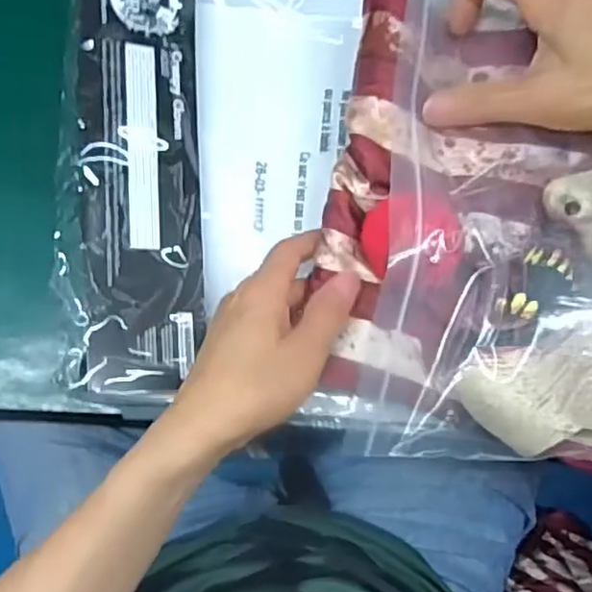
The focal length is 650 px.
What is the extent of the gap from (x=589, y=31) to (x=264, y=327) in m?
0.224

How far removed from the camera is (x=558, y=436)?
355mm

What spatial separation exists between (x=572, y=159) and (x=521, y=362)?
13.2cm

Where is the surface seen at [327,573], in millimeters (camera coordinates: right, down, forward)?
(21, 182, 416)

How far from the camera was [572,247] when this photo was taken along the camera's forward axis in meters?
0.386

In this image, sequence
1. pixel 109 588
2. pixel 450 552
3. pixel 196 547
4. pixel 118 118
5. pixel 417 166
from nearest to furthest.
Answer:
1. pixel 109 588
2. pixel 417 166
3. pixel 118 118
4. pixel 196 547
5. pixel 450 552

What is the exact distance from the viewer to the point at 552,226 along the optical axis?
398 millimetres

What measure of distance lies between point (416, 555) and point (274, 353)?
0.279 metres

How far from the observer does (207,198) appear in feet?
1.437

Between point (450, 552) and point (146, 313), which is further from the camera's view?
point (450, 552)

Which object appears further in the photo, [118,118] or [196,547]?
[196,547]

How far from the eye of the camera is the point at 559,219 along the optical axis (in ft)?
1.300

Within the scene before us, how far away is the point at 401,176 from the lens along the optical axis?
0.365m

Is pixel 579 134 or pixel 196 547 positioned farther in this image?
pixel 196 547

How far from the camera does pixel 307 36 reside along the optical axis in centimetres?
46.5

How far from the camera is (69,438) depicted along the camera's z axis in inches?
24.18

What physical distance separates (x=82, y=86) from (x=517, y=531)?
0.497 m

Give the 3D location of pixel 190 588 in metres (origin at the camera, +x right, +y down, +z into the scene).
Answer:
(-0.072, 0.203, 0.430)

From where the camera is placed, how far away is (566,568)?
1.011 meters

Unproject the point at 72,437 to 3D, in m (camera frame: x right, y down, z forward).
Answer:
(-0.221, 0.140, 0.618)

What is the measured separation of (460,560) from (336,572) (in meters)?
0.169

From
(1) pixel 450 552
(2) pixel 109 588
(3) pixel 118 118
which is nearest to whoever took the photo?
(2) pixel 109 588

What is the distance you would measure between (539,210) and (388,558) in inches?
11.51
